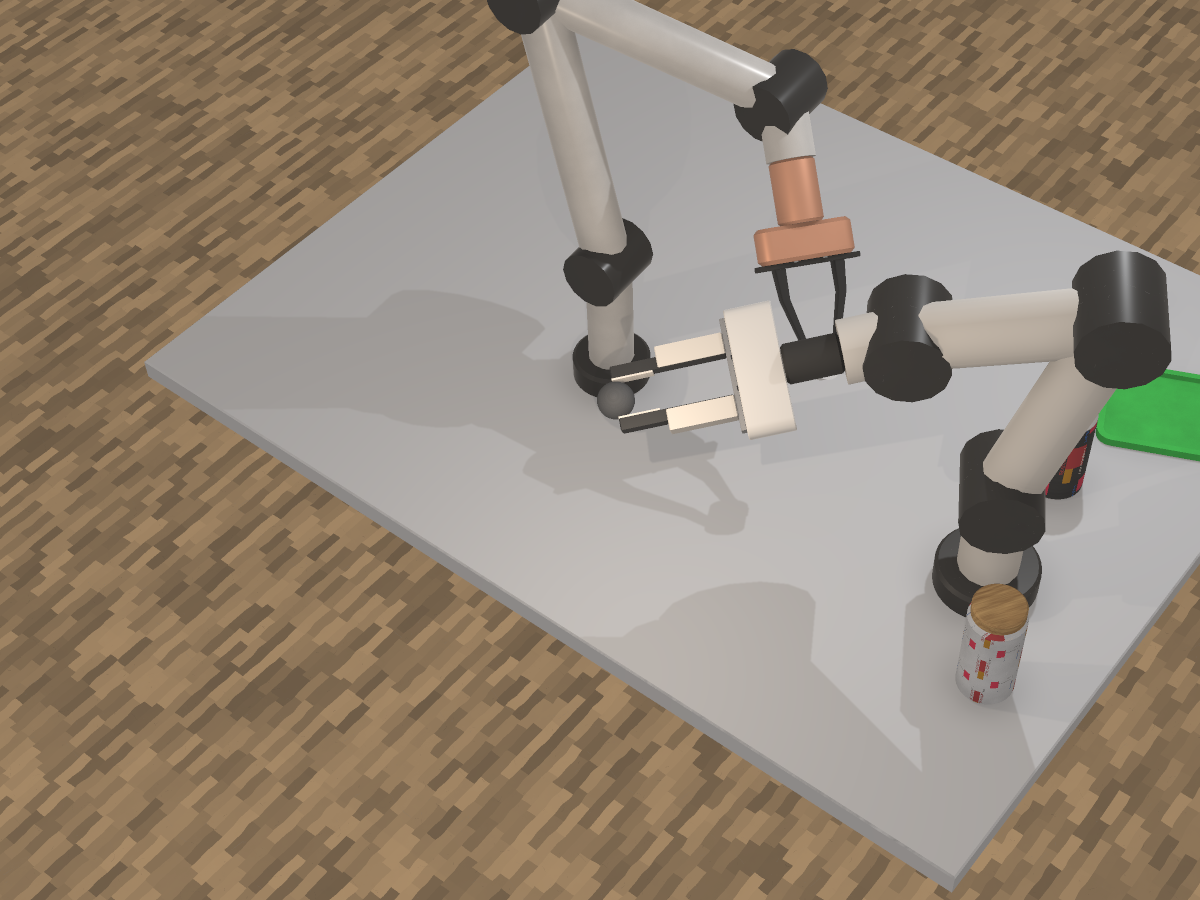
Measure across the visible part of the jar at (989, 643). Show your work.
Physical span ≈ 6.1 cm
Edge pixels: (962, 638), (1022, 649)
Apparent span = √((1022 − 962)² + (649 − 638)²) = 61 px
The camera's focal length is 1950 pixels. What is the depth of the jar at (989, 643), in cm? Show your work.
Distance from the camera = focal length × physical span / apparent span = 1950 × 6.1 / 61 = 195.0 cm
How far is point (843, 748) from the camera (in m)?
2.034
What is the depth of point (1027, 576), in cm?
213.3
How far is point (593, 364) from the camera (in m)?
2.366
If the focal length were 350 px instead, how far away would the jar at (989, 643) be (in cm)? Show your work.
Distance from the camera = focal length × physical span / apparent span = 350 × 6.1 / 61 = 35.0 cm
